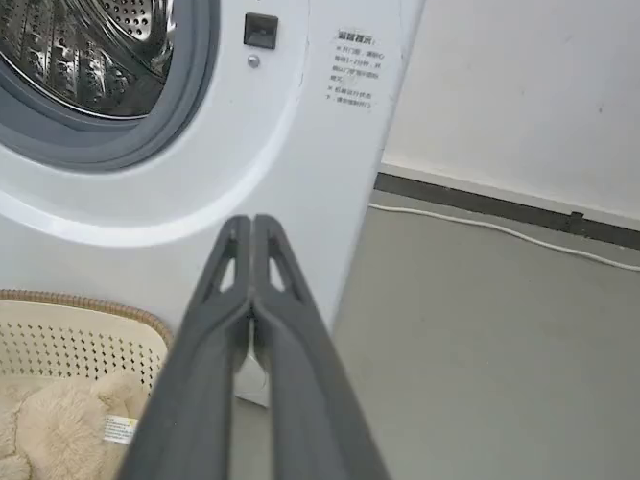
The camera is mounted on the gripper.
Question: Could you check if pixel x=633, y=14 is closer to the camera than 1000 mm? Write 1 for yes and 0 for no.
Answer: 1

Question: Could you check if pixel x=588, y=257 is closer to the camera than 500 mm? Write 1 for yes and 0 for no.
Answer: 0

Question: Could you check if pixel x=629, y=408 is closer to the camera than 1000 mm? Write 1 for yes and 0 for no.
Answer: 1

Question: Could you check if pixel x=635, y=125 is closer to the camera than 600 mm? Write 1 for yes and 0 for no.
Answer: 0

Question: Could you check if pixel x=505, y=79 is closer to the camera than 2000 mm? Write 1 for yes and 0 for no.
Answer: 1

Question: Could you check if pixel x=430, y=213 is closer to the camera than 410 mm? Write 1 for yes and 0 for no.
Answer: 0

